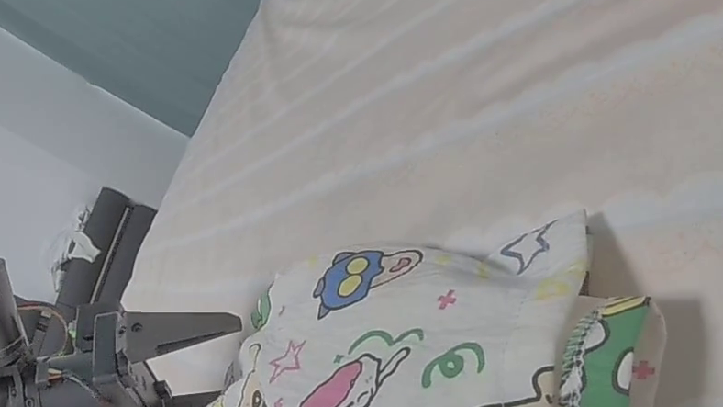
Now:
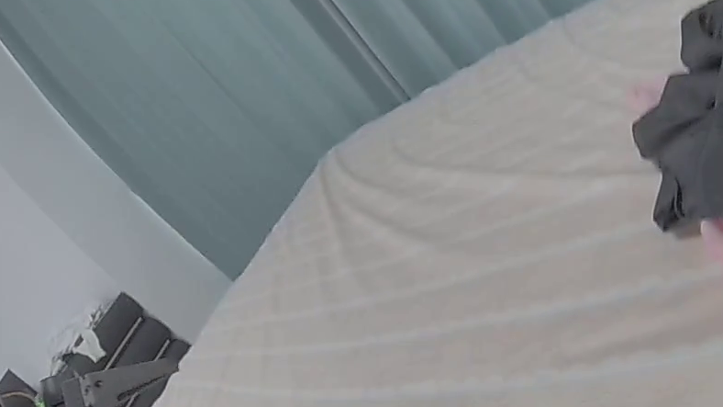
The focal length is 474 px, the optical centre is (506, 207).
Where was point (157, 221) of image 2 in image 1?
[123, 107]
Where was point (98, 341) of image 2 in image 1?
[90, 241]
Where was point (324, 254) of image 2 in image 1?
[257, 80]
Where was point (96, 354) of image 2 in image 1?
[91, 254]
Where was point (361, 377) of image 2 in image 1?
[273, 190]
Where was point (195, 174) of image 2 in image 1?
[147, 47]
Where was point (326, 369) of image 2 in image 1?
[246, 193]
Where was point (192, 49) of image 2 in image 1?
out of view
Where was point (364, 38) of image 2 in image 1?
out of view
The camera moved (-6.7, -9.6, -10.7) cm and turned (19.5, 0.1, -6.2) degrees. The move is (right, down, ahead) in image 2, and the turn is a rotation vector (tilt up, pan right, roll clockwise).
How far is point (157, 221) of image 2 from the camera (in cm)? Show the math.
Match in image 1: (123, 107)
Lens distortion: too large to triangulate
Depth ≈ 217.5 cm
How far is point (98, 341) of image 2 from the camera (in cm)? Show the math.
Match in image 1: (90, 241)
Lens distortion: too large to triangulate
Depth ≈ 173.6 cm
